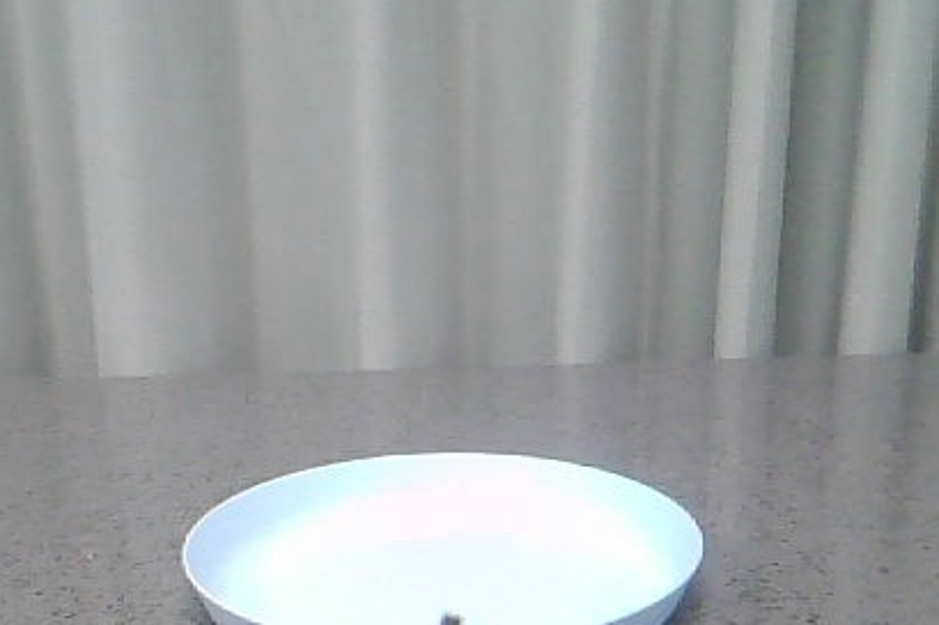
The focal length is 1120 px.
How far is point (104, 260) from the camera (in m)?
0.718
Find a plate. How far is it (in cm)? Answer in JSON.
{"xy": [329, 566], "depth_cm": 42.9}
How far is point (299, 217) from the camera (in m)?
0.725
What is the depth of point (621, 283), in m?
0.739
